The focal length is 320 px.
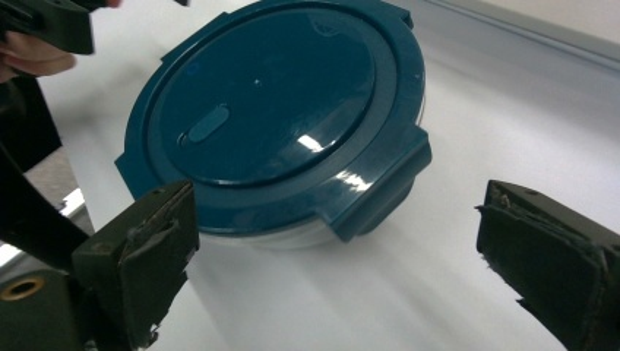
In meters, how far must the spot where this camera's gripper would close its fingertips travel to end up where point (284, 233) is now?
0.024

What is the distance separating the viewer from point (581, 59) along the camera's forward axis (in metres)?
0.194

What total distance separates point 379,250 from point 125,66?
0.307 metres

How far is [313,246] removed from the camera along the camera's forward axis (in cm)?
17.9

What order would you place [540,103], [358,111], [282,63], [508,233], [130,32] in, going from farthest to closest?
[130,32] → [540,103] → [282,63] → [358,111] → [508,233]

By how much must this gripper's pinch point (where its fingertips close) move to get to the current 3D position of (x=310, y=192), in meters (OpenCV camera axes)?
(-0.008, 0.000, 0.004)

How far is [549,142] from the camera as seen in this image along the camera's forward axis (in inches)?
6.86

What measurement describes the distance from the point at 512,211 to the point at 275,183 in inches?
3.07

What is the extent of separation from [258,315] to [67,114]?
275 millimetres

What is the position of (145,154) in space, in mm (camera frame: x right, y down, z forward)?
(-78, -10, 151)

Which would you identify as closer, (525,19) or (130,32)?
(525,19)

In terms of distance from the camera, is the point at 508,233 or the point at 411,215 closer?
the point at 508,233

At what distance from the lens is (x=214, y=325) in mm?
171

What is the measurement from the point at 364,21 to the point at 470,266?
13.2cm

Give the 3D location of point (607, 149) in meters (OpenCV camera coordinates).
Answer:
(0.155, -0.013, 0.164)

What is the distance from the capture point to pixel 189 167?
0.138 m

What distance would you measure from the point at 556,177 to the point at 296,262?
0.145 metres

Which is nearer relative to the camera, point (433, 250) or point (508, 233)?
point (508, 233)

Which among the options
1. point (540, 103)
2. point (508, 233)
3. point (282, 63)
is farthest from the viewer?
point (540, 103)

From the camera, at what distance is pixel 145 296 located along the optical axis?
65 mm

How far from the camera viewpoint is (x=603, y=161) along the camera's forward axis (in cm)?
16.2

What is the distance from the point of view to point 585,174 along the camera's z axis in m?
0.161

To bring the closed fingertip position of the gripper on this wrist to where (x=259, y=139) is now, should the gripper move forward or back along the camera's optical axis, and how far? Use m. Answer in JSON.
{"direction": "forward", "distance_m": 0.021}

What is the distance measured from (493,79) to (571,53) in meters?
0.047

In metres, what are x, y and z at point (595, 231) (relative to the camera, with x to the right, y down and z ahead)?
(0.058, 0.011, 0.064)

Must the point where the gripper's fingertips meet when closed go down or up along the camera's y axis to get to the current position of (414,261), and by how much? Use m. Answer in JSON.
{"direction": "down", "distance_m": 0.037}

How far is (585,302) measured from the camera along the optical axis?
0.061m
